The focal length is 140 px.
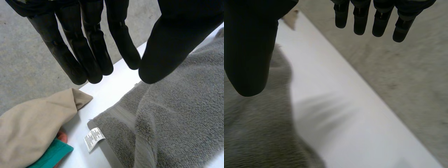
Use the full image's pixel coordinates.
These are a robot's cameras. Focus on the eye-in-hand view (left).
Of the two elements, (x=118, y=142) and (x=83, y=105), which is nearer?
(x=118, y=142)

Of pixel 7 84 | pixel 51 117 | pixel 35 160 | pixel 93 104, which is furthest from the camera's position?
pixel 7 84

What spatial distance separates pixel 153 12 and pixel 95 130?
790mm

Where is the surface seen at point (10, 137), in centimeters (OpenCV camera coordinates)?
(-18.6, 9.6, 25.0)

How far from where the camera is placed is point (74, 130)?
36.4 cm

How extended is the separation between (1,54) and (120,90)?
1.550 ft

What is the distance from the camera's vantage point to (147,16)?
79.6 cm

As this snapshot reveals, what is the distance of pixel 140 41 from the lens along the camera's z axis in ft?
2.630

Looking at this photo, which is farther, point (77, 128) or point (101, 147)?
point (77, 128)

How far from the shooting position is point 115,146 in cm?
25.6

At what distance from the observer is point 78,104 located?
0.435 m

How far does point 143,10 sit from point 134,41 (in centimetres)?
18.0

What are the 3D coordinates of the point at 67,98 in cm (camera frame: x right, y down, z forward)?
(-12.2, 3.6, 37.1)

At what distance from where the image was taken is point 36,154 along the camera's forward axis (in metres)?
0.254

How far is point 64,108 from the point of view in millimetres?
349

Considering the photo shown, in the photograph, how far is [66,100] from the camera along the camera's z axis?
0.367 m

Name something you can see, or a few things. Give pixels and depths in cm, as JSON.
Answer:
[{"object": "white label", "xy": [93, 138], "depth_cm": 29.6}, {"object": "beige shirt", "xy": [31, 126], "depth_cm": 28.4}]

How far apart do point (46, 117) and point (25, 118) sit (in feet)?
0.130
